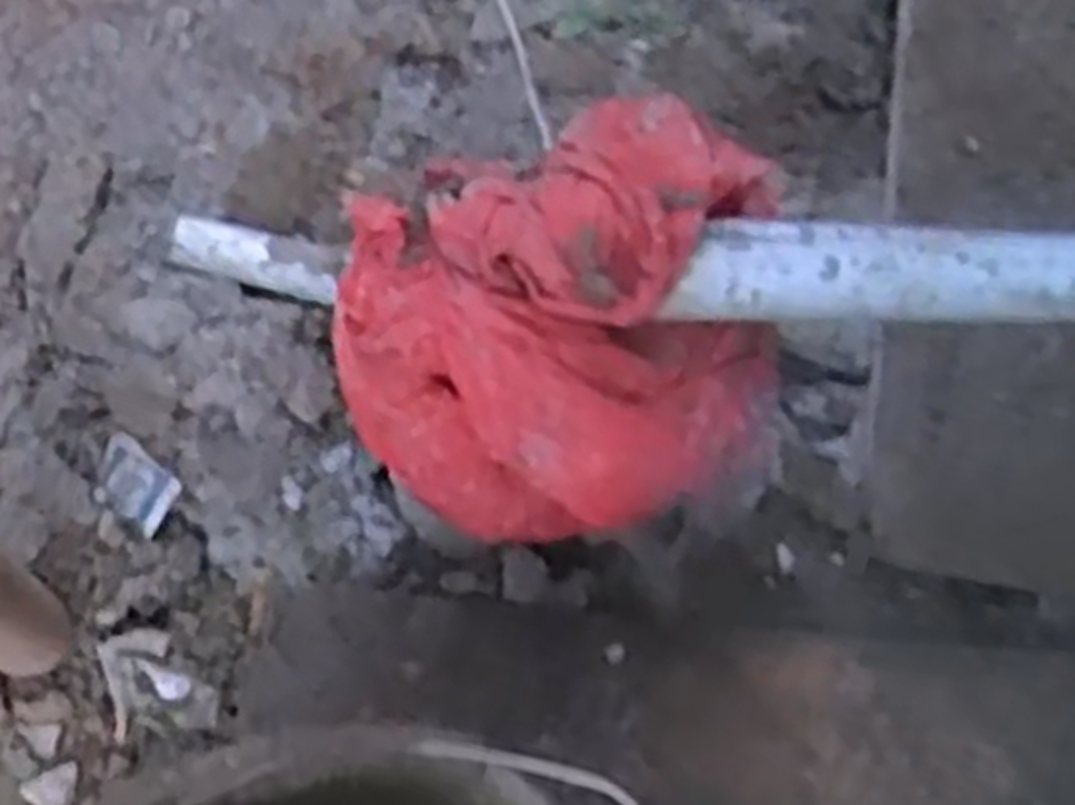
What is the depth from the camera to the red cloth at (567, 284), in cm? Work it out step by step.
Opposite edges: (599, 100), (599, 535)
True span across the view ≈ 18.5 cm
Span in pixels = 535 - 100 = 435 px
Focal length ≈ 1490 px
Distance from the camera = focal length · true span / span in pixels = 1490 · 18.5 / 435 = 63.4 cm
